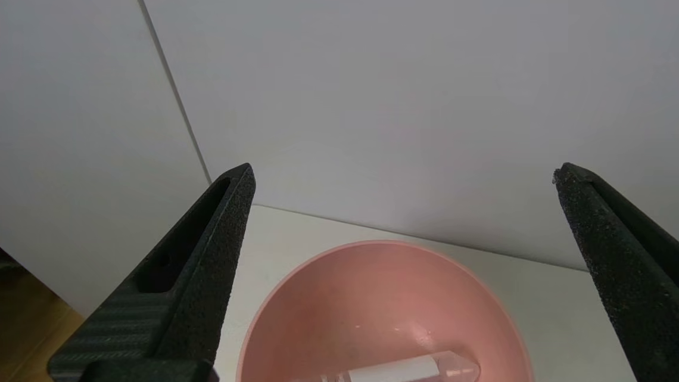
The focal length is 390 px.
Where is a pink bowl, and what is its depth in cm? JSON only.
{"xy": [381, 303], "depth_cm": 26.7}
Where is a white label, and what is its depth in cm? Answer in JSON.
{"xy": [416, 368], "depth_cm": 22.9}
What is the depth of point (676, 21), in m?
0.184
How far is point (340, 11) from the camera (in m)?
0.215
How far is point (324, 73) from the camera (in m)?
0.247
